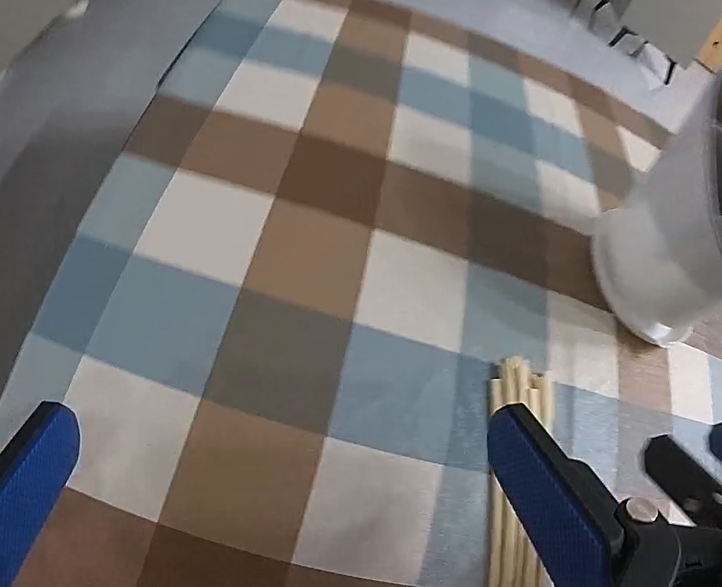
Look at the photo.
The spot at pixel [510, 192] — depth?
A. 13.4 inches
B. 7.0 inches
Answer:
A
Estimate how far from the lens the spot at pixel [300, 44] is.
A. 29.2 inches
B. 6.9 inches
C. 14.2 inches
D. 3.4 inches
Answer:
C
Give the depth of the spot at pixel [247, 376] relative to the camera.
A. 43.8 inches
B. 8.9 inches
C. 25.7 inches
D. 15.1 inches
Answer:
B
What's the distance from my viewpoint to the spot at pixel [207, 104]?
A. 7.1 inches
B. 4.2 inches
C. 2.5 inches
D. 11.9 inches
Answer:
D
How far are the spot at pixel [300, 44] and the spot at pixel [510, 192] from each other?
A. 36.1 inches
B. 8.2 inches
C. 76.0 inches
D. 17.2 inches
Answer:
B
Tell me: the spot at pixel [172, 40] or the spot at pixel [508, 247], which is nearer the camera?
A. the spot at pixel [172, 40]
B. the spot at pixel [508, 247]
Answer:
B
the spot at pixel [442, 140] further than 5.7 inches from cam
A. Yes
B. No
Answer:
A
